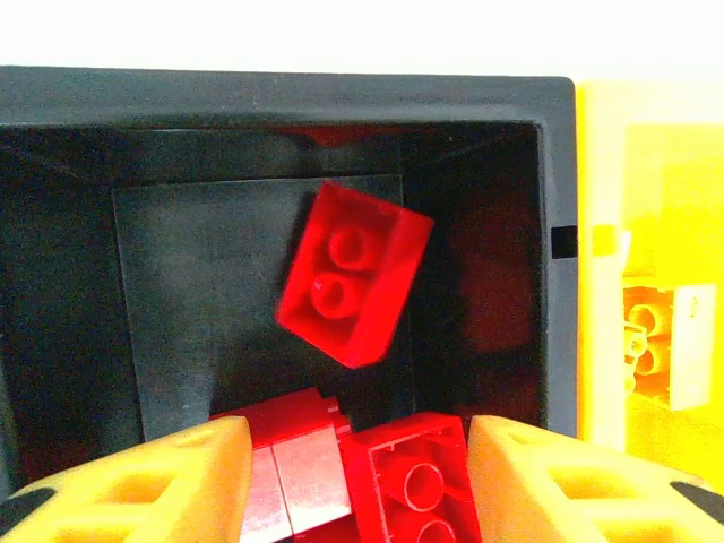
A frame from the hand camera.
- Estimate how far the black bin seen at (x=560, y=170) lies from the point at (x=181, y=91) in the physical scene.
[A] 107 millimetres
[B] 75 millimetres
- B
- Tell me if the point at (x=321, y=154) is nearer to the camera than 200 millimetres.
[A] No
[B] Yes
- B
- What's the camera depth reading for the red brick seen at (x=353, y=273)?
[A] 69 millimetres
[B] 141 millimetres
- B
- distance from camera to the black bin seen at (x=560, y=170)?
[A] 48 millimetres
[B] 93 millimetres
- B
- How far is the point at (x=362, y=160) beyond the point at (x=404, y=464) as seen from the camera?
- 21 millimetres
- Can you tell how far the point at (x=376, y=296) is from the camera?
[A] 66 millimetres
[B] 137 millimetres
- B
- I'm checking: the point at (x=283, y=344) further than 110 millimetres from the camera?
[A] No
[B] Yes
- B
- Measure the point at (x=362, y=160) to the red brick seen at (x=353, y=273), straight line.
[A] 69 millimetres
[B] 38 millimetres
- B
